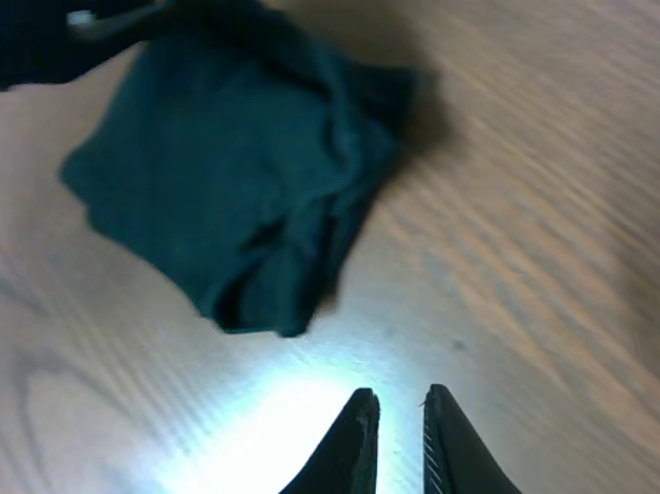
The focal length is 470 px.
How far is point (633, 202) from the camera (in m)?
0.24
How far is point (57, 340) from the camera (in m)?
0.30
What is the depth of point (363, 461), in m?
0.07
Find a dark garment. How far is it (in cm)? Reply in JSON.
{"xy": [227, 172], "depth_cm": 26.5}
